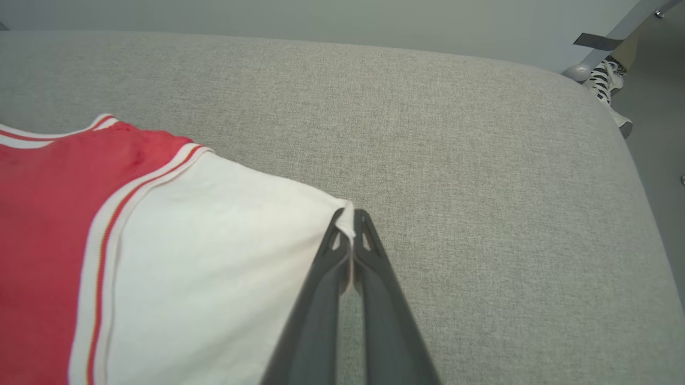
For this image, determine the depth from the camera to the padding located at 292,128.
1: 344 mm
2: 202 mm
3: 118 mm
2

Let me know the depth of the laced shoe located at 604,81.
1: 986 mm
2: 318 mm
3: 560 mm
3

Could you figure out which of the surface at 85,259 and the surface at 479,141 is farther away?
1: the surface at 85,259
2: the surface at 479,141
2

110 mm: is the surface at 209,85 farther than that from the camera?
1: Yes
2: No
1

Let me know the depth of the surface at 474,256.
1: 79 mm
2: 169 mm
2

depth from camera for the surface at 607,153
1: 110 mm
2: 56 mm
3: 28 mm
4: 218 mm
4

